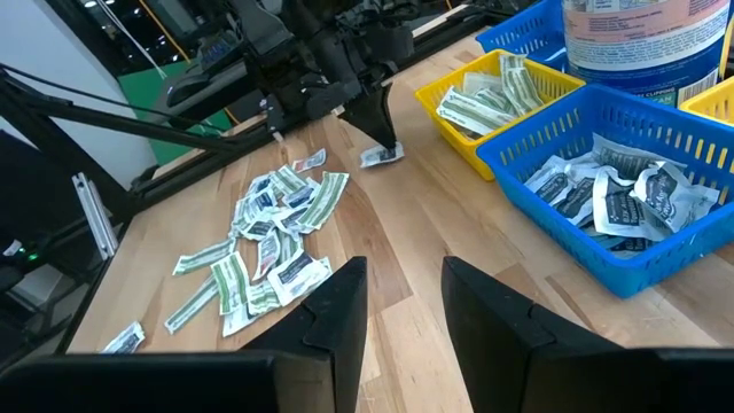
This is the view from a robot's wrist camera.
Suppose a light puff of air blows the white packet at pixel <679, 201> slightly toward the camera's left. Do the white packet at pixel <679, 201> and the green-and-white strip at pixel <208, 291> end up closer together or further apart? closer together
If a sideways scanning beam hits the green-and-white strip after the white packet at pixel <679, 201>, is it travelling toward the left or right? left
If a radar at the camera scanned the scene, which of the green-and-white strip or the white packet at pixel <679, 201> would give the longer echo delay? the green-and-white strip
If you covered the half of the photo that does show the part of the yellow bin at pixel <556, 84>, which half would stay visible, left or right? left
